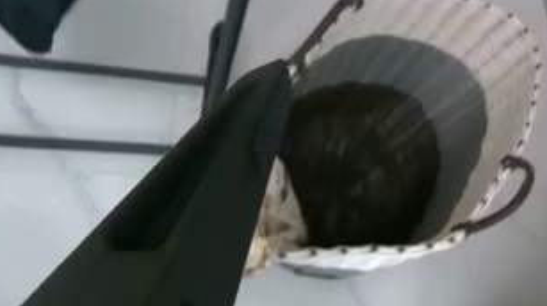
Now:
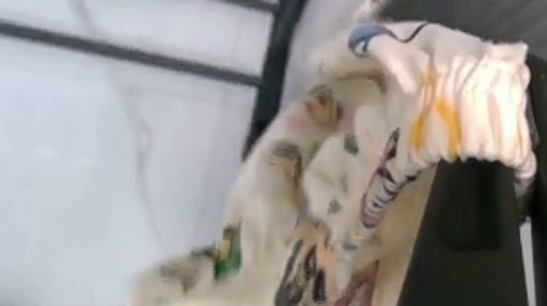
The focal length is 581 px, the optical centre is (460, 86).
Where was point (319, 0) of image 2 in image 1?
[246, 65]
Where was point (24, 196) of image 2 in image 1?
out of view
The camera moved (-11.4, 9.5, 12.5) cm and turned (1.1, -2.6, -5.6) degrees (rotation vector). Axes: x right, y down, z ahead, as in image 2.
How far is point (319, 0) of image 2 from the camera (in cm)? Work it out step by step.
Same point in image 1: (246, 65)
Lens distortion: small
Without the rotation = (246, 65) rotated by (-1.1, 2.6, 5.6) degrees = (278, 57)
Shift in y = 57 - 0 = 57 px
Pixels from centre = 57 - 86 = -29 px
Depth = (focal length * move down - pixels from centre * move ahead) / shift = (581 * 9.5 - (-29) * 12.5) / 57 = (5519.5 - (-362.5)) / 57 = 5882 / 57 = 103.2 cm
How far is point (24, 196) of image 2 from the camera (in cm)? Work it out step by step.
Same point in image 1: out of view, so can't triangulate
Estimated depth ~ 73.4 cm
